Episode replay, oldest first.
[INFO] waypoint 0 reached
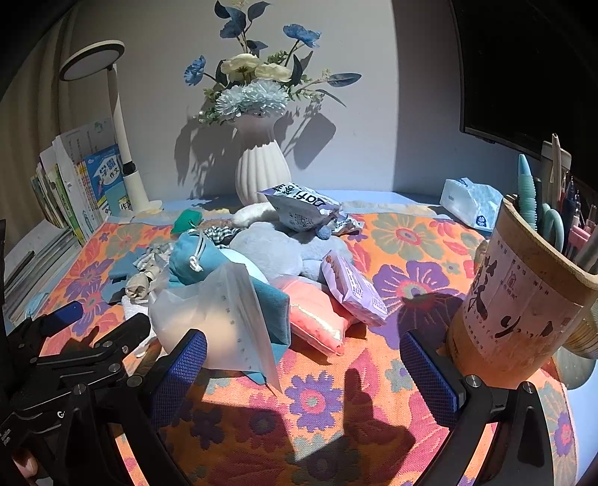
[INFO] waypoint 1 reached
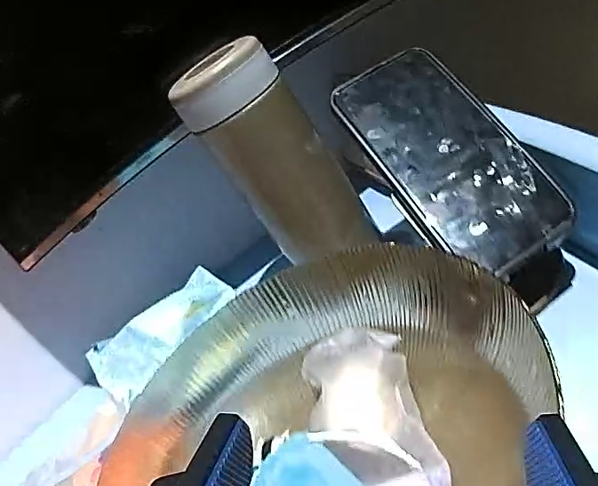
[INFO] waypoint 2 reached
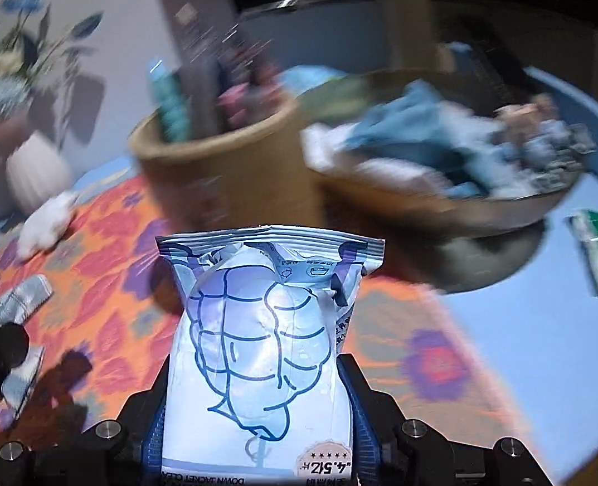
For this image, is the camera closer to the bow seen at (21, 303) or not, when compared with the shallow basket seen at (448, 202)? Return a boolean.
true
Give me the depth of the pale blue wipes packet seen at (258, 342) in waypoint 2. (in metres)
0.090 metres
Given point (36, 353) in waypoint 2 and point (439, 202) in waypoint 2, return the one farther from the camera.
point (439, 202) in waypoint 2
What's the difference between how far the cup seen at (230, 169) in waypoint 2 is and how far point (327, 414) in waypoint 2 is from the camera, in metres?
0.058 metres
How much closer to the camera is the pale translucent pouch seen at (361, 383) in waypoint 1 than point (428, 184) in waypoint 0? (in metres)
0.133 metres
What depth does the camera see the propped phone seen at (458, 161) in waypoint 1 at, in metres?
0.309 metres
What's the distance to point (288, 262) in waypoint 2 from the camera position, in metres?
0.112 metres
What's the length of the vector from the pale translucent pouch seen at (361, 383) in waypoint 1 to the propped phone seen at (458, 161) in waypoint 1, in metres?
0.139 metres
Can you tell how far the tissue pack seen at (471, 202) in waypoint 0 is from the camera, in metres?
0.272 metres
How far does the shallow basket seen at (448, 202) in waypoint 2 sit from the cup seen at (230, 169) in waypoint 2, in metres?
0.111 metres
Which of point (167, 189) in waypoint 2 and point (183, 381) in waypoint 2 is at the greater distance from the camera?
point (167, 189) in waypoint 2
